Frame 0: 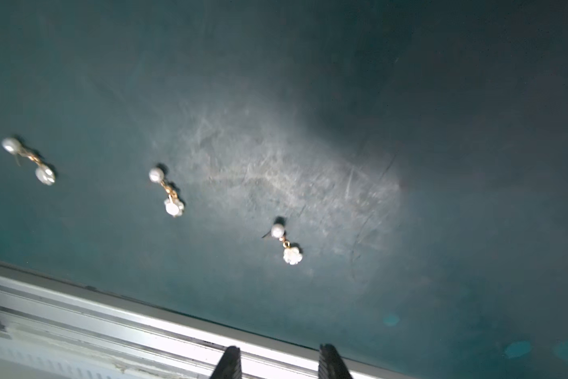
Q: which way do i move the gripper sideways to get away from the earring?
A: Right
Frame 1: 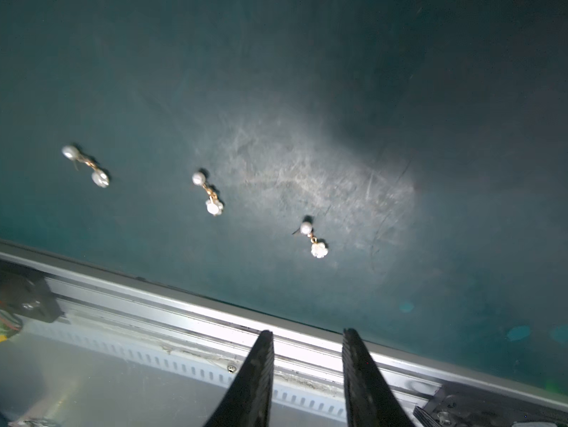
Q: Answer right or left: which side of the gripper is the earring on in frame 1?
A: Left
